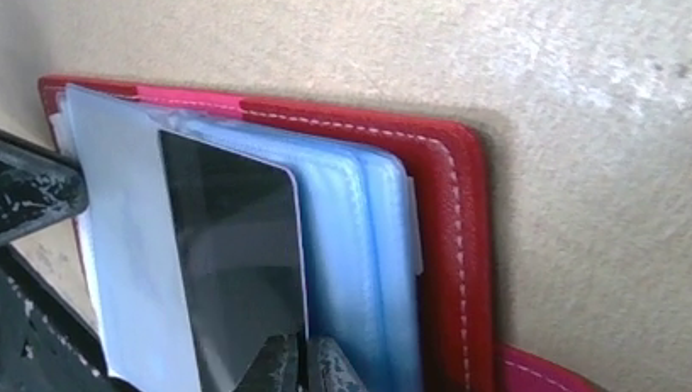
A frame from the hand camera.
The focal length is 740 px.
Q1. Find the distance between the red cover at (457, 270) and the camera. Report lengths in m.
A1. Depth: 0.123 metres.

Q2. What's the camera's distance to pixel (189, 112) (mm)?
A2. Approximately 164 millimetres.

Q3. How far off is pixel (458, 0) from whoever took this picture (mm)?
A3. That's 113 millimetres.

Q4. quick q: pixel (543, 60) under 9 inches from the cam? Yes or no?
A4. yes

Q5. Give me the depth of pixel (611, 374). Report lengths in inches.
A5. Around 4.6 inches.

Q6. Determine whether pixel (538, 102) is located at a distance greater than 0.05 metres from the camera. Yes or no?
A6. yes

